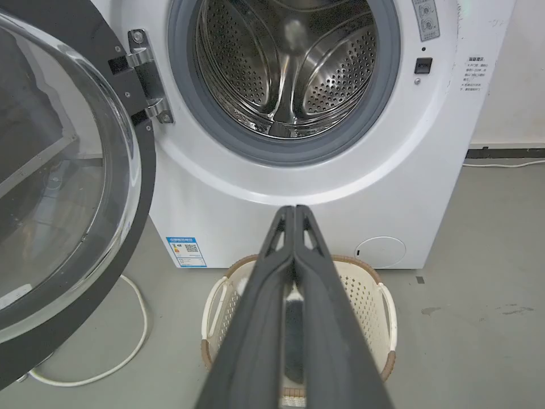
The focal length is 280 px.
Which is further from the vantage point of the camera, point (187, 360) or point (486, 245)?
point (486, 245)

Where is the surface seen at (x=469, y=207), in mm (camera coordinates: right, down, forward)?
(616, 11, 803)

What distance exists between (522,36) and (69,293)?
3.972 ft

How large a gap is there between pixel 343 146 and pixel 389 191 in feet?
0.403

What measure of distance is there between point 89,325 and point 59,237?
415 mm

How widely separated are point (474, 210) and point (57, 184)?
0.994 m

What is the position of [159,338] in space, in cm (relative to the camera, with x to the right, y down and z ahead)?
(-24.3, 29.2, 62.7)

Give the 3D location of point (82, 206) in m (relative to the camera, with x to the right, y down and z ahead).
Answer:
(-0.249, 0.003, 0.385)

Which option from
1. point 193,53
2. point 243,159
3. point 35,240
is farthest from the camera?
point 243,159

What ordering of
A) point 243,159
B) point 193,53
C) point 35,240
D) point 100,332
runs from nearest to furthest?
1. point 35,240
2. point 193,53
3. point 243,159
4. point 100,332

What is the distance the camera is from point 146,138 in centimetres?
44.4

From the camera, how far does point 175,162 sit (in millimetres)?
521

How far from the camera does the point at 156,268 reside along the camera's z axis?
2.562 feet

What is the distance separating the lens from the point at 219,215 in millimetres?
592

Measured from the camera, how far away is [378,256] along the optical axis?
0.617 metres

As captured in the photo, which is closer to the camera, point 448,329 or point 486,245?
point 448,329

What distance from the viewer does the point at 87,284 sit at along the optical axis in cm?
31.1

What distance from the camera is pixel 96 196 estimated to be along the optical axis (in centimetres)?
39.0

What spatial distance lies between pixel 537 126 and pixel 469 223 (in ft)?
1.717

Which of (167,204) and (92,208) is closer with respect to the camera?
(92,208)

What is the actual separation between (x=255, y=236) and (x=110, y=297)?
414 millimetres

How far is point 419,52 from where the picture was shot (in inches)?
14.37

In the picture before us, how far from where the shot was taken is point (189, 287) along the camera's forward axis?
720 mm
